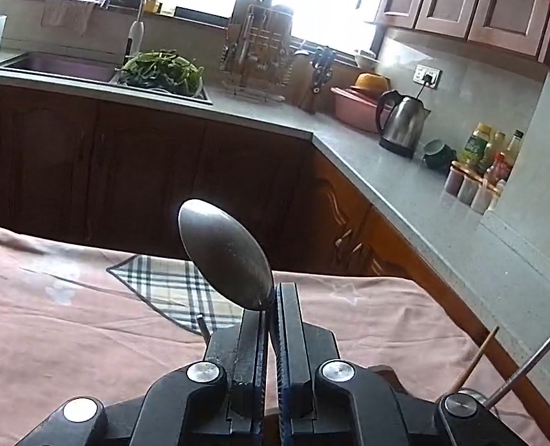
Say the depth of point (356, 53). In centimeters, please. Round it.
~190 cm
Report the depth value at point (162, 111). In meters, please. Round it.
~1.17 m
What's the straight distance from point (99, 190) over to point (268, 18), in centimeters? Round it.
~95 cm
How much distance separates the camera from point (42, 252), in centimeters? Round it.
~47 cm
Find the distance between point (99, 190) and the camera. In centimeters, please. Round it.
~125 cm
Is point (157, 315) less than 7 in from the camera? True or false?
false
